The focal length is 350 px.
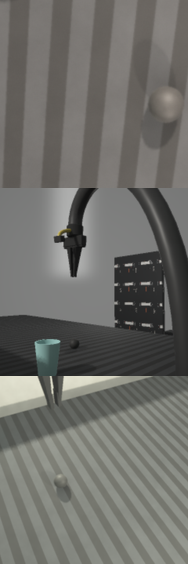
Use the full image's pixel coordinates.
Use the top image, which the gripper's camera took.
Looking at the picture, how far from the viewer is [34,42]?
41.3 cm

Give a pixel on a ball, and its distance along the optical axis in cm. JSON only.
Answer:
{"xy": [165, 104], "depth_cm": 35.9}

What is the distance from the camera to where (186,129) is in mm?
400

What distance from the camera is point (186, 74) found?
38.8cm

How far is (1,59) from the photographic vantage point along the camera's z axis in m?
0.42

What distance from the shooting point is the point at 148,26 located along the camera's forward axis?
38.6 cm

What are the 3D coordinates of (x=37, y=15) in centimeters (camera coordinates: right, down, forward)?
(-5.9, -8.5, 40.6)

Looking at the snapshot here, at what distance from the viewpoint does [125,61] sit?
398mm

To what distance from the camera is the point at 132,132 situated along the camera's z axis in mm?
413

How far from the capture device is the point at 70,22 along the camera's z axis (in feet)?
1.31
